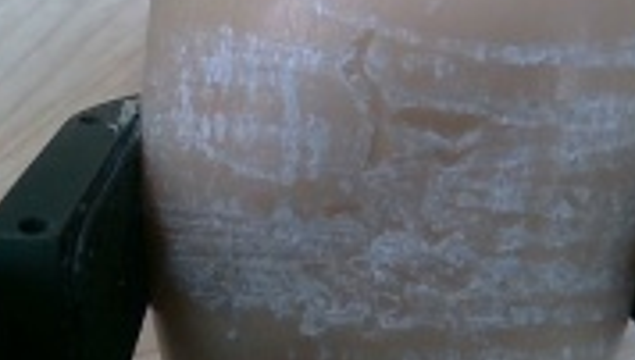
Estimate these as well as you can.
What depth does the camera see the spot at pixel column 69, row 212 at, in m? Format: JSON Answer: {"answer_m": 0.067}
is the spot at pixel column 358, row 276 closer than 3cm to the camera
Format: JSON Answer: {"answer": false}
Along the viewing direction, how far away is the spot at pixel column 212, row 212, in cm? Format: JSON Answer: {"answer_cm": 7.0}
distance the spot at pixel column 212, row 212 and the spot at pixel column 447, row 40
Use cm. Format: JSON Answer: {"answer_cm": 2.6}
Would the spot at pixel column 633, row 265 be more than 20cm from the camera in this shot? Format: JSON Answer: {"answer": false}
